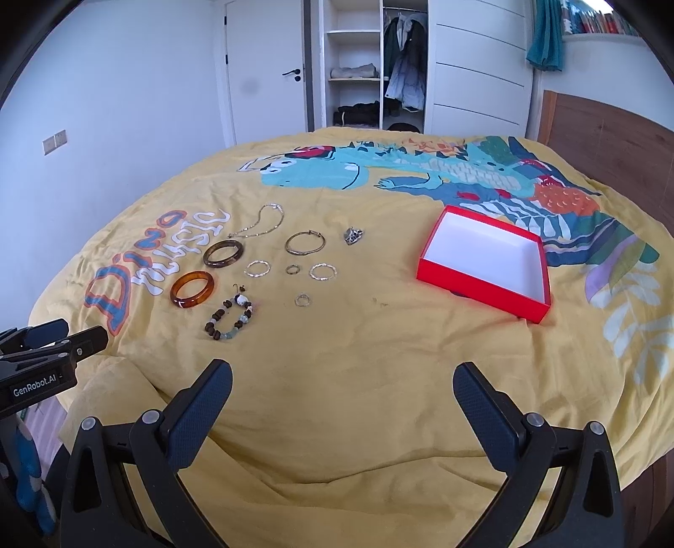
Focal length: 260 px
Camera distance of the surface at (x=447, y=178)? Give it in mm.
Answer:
674
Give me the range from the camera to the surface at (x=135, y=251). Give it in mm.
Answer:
436
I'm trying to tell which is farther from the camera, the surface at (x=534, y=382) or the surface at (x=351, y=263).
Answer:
surface at (x=351, y=263)
